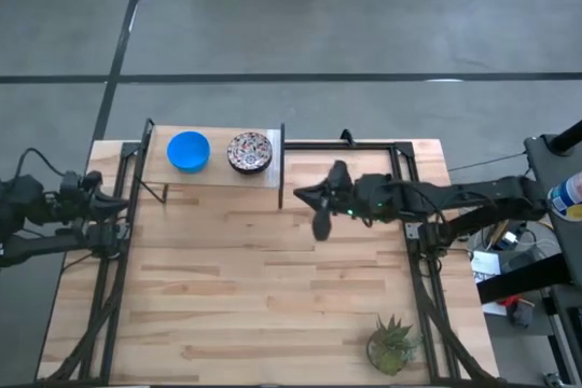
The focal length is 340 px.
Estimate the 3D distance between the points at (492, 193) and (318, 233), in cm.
33.6
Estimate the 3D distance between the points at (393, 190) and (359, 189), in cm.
10.7
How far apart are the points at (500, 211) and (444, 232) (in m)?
0.154
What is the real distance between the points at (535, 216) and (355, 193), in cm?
35.6
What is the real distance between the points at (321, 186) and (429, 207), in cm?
21.3
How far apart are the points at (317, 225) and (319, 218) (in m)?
0.015
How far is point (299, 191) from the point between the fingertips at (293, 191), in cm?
1.7
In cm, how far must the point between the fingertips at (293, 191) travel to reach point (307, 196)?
4.4
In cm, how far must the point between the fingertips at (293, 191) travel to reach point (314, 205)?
5.7
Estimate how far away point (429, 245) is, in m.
0.892
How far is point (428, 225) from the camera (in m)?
0.900
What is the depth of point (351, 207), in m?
0.702
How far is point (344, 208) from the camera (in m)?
0.711
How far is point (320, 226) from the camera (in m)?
0.676
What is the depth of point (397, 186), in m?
0.612
